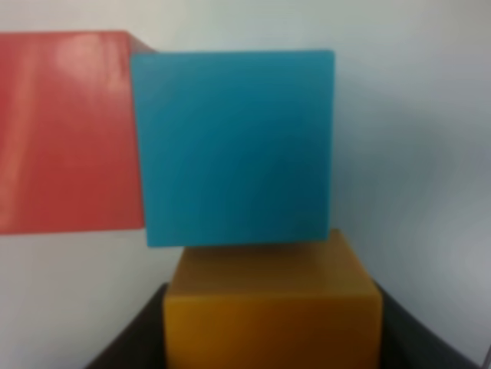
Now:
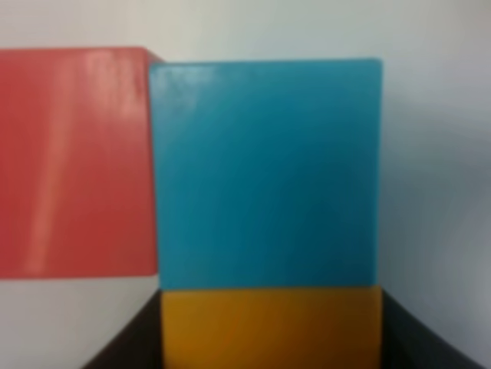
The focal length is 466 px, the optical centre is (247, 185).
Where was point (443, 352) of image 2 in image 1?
on the gripper
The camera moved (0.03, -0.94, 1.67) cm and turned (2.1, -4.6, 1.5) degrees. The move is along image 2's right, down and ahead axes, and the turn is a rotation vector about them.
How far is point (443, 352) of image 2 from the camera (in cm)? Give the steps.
Match in image 1: it moves with the camera, so can't triangulate
Depth by eye ≈ 9.4 cm
